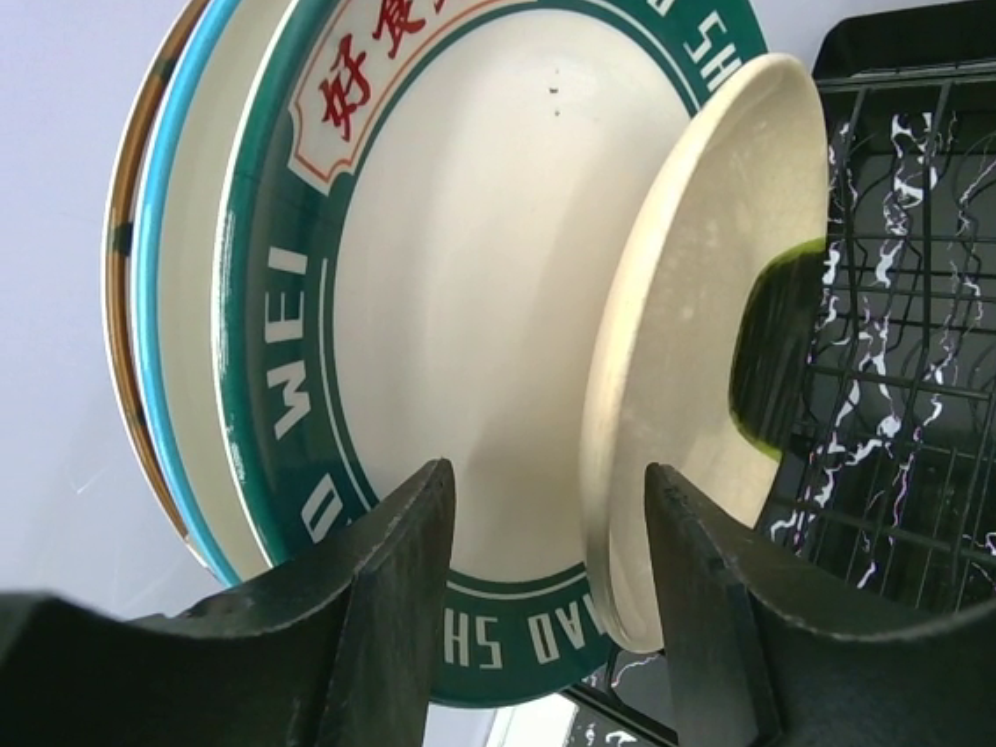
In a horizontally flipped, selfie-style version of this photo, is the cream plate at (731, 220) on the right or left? left
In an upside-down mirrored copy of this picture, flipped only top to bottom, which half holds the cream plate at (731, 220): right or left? right
